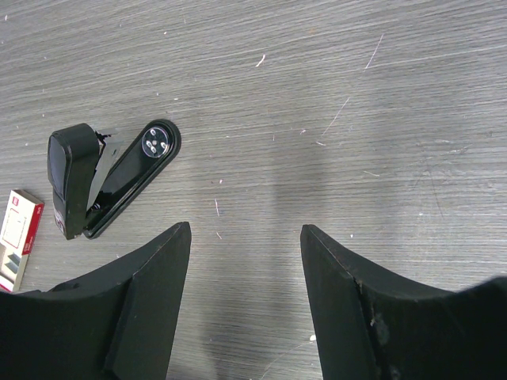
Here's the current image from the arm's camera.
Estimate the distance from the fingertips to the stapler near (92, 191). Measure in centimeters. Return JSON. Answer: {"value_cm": 18.6}
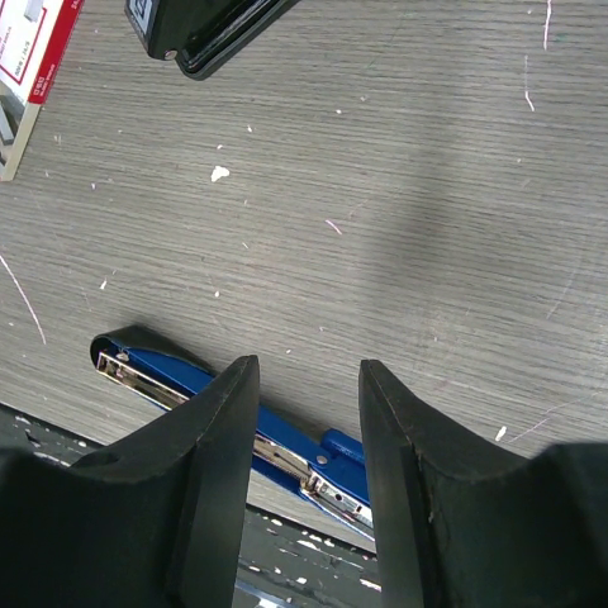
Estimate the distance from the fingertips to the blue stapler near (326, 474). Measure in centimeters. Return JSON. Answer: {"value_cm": 11.1}
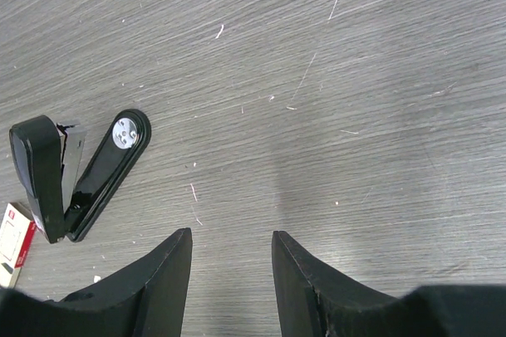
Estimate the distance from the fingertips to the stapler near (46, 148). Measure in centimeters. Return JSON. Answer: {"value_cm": 16.2}
